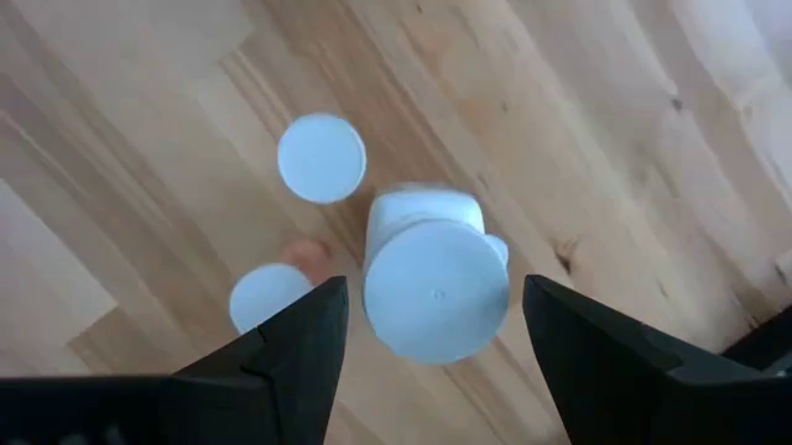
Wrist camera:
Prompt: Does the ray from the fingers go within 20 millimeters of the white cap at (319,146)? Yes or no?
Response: no

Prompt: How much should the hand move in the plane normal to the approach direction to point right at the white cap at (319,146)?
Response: left 35 millimeters, up 36 millimeters

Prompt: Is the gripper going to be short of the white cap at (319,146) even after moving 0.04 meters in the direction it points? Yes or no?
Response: no

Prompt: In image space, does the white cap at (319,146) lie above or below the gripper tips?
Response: above

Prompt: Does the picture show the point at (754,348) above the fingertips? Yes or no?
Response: no

